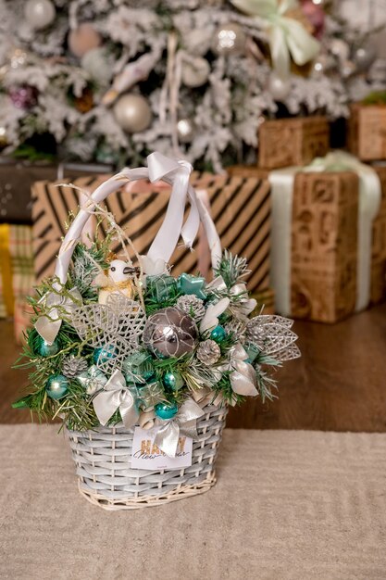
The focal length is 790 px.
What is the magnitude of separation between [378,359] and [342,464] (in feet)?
2.31

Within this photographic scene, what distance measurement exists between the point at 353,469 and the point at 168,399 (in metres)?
0.43

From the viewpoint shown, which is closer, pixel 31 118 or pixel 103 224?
pixel 103 224

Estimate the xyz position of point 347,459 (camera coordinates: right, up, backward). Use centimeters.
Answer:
(29, -31, -148)

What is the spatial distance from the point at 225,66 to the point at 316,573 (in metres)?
1.85

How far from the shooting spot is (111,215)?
122 cm

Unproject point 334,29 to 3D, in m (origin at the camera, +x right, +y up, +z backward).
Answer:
(0.53, 0.98, -2.98)

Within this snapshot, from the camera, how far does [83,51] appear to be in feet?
8.63

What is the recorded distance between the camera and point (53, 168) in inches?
94.7

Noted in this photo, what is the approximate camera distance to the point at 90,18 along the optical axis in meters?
2.68

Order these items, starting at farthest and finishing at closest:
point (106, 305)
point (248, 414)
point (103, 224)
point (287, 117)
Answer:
point (287, 117), point (103, 224), point (248, 414), point (106, 305)

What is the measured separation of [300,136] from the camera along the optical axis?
2.63m

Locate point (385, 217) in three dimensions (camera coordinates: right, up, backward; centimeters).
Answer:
(65, 25, -270)

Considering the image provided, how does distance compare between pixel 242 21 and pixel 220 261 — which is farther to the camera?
pixel 242 21

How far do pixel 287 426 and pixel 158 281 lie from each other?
554 millimetres

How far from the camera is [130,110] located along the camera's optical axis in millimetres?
2496

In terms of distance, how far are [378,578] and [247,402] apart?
0.72 meters

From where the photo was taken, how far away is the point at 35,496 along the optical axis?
4.42 ft

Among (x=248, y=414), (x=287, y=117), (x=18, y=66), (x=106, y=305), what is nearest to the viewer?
(x=106, y=305)

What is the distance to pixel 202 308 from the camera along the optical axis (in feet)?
4.08

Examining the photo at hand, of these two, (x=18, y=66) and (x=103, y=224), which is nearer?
(x=103, y=224)

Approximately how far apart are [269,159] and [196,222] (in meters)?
1.41

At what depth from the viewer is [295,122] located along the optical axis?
2635 millimetres
